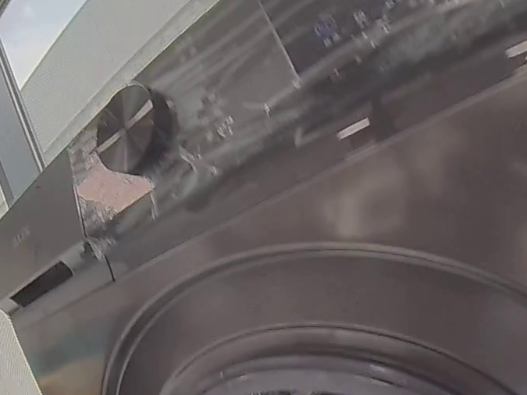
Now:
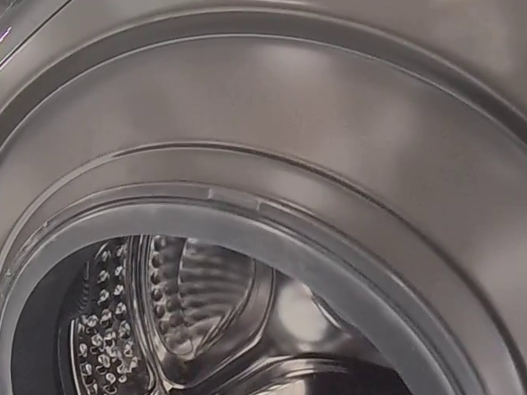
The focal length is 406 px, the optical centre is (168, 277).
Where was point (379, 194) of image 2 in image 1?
[481, 371]
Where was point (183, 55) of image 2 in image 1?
[341, 270]
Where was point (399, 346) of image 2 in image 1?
out of view
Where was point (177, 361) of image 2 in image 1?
out of view
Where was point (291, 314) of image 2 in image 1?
hidden
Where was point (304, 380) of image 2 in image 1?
out of view
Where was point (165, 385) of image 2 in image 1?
out of view
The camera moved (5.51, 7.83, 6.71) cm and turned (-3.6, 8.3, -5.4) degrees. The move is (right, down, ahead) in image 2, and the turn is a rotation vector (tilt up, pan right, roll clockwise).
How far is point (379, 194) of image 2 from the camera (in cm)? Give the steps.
Same point in image 1: (481, 371)
Lens distortion: too large to triangulate
Depth by eye ≈ 12.9 cm
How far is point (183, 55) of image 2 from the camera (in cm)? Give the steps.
Same point in image 1: (341, 270)
Lens distortion: too large to triangulate
Depth by eye ≈ 14.8 cm
